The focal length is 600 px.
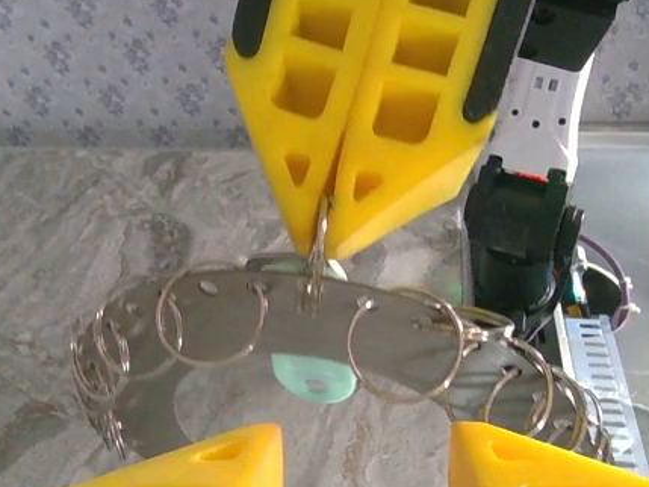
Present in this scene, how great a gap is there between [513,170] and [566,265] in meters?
0.099

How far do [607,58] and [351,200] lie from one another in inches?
27.97

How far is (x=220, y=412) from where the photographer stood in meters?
0.487

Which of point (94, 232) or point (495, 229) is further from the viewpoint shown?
point (94, 232)

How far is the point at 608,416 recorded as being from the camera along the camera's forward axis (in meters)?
0.448

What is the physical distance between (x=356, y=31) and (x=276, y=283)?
0.049 metres

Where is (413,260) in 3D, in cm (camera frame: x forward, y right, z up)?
(59.5, 9.0, -1.7)

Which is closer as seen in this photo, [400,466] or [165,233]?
[400,466]

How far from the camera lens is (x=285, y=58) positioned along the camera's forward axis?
0.107 m

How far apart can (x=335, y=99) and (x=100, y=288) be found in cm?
55.6

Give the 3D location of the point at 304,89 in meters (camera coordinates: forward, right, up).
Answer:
(0.113, -0.004, 0.029)

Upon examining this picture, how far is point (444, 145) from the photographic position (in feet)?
0.343

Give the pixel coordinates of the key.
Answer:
(313, 375)

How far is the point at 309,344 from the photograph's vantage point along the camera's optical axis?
11.8cm

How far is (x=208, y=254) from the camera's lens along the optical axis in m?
0.632

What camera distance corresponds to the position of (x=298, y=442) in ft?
1.508

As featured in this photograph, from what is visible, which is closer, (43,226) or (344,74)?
(344,74)

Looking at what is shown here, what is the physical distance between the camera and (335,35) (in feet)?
0.363
